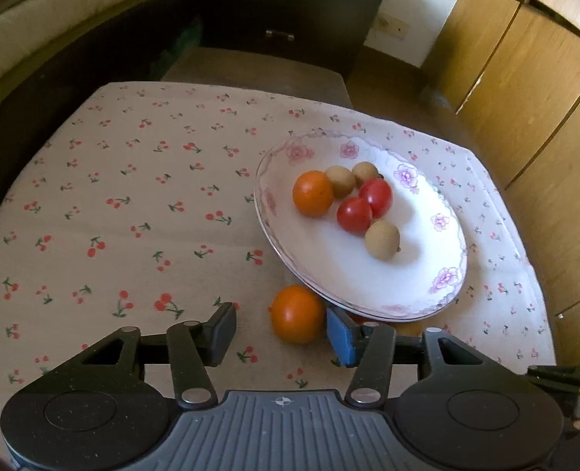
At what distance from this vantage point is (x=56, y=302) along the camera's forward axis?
0.442 feet

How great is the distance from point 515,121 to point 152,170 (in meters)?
0.98

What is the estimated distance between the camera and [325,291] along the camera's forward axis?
160 mm

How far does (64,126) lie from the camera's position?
0.22 metres

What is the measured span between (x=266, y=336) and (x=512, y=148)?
932 millimetres

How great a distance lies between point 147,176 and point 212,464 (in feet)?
0.74

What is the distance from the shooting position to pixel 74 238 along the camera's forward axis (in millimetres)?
163

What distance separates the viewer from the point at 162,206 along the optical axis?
0.20 meters

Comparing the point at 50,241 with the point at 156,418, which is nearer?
the point at 156,418

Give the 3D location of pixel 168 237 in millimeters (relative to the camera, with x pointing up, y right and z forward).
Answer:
(-1, -84, 188)

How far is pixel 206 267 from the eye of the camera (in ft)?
0.60

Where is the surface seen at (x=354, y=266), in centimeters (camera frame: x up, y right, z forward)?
(-2.3, 4.8, 20.9)

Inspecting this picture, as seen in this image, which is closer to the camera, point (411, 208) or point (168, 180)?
point (168, 180)

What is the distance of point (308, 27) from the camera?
2.458 feet

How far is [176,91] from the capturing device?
0.30 m

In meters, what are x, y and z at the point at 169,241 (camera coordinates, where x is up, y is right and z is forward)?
(-0.004, -0.083, 0.186)

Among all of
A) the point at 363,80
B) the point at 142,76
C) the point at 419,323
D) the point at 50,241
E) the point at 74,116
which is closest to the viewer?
the point at 50,241

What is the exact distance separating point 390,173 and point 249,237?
15.8cm

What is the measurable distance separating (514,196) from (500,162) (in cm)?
13.3

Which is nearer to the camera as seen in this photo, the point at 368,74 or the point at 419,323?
the point at 419,323

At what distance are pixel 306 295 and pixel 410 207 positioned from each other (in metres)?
0.16

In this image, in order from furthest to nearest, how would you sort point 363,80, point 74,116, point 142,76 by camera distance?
1. point 363,80
2. point 142,76
3. point 74,116

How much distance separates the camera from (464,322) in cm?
21.3
